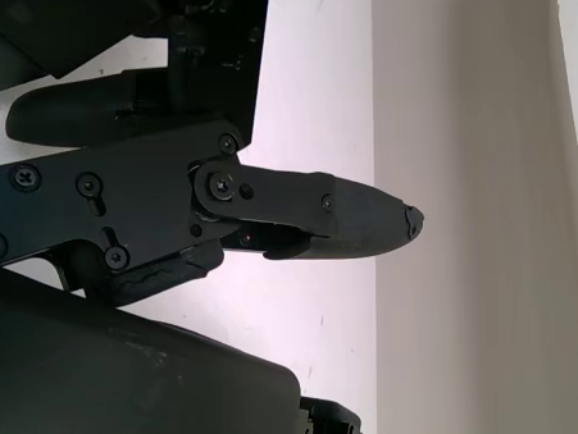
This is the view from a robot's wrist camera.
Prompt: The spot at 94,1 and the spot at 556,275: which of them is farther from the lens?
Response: spot at 556,275

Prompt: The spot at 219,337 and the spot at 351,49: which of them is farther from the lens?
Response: spot at 351,49

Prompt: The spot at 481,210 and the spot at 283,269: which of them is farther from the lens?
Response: spot at 481,210

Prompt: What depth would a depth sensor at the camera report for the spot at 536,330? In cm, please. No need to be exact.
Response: 62

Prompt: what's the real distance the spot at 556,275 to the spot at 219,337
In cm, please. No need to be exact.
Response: 50

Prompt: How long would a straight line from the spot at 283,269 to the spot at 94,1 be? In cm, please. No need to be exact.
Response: 25

